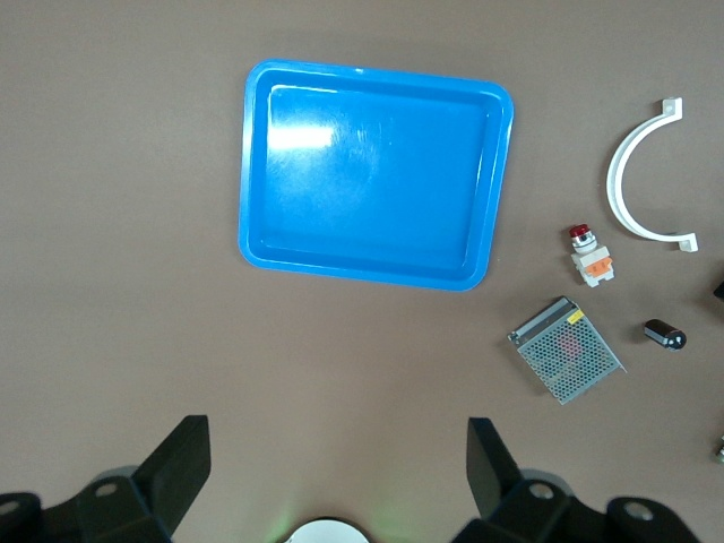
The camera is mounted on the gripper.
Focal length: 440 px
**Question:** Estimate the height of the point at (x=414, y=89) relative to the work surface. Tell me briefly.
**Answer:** It's 20 millimetres up.

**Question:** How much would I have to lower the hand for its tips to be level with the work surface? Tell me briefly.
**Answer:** The drop is 457 millimetres.

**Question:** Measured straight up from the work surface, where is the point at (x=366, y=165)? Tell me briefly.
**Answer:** It's 0 millimetres up.

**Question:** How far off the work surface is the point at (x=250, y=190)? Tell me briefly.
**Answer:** Its height is 24 millimetres.

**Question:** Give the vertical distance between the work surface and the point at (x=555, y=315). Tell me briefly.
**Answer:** Its height is 26 millimetres.

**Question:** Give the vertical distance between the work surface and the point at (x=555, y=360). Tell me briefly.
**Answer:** Its height is 35 millimetres.

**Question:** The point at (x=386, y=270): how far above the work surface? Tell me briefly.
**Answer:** Its height is 21 millimetres.

